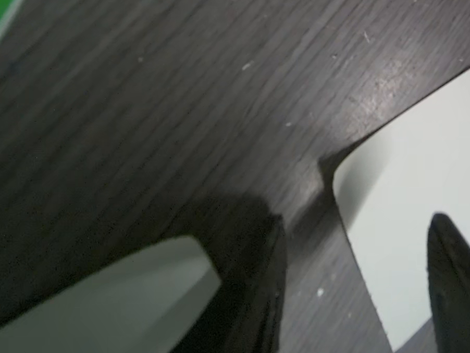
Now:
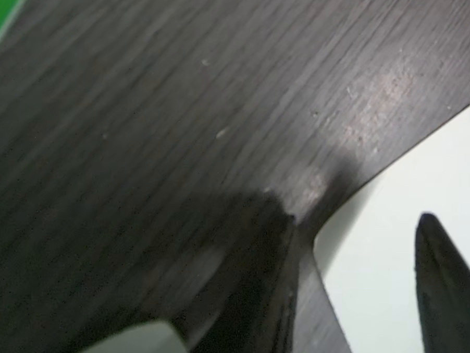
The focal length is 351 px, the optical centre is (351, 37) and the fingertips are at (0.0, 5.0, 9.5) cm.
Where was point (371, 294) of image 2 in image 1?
[386, 236]
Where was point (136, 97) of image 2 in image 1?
[168, 25]
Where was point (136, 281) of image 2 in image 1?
[168, 198]
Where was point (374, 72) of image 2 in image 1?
[389, 20]
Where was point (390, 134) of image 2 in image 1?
[405, 82]
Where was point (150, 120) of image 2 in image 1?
[181, 48]
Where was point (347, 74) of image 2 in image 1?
[364, 20]
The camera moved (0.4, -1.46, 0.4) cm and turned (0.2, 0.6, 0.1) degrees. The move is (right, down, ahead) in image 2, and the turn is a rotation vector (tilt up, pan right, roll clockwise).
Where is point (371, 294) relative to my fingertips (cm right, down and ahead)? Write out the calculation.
Same point in image 1: (386, 236)
Lens distortion: small
With the camera's turn undone = (386, 236) rotated by (-0.2, -0.6, -0.1) degrees = (383, 237)
Disparity in y = 237 - 294 = -57 px
Pixels from centre = 237 - 37 = 200 px
Depth = (focal length × move down - pixels from centre × move ahead) / disparity = (351 × (-1.46) - 200 × 0.4) / (-57) = (-512.46 - 80) / (-57) = -592.46 / (-57) = 10.4 cm
Right of the camera ≈ 0.6 cm
Down from the camera ≈ 7.1 cm
From the fingertips = (right, down, depth) - fingertips = (0.6, 7.1, 10.4) - (0.0, 5.0, 9.5) = (0.6, 2.1, 0.9) cm
Between the fingers? no
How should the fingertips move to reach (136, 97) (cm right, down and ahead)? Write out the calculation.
Same point in image 1: (168, 25)
Lens distortion: small
With the camera's turn undone = (168, 25) rotated by (-0.2, -0.6, -0.1) degrees = (163, 26)
Disparity in y = 26 - 97 = -71 px
Pixels from centre = 26 - 37 = -11 px
Depth = (focal length × move down - pixels from centre × move ahead) / disparity = (351 × (-1.46) - (-11) × 0.4) / (-71) = (-512.46 - (-4.4)) / (-71) = -508.06 / (-71) = 7.2 cm
Right of the camera = (x - centre x) × depth / focal length = (136 - 351) × 7.2 / 351 = -4.4 cm
Down from the camera = (y - centre y) × depth / focal length = (97 - 37) × 7.2 / 351 = 1.2 cm
From the fingertips = (right, down, depth) - fingertips = (-4.4, 1.2, 7.2) - (0.0, 5.0, 9.5) = (-4.4, -3.8, -2.3) cm
Between the fingers? no
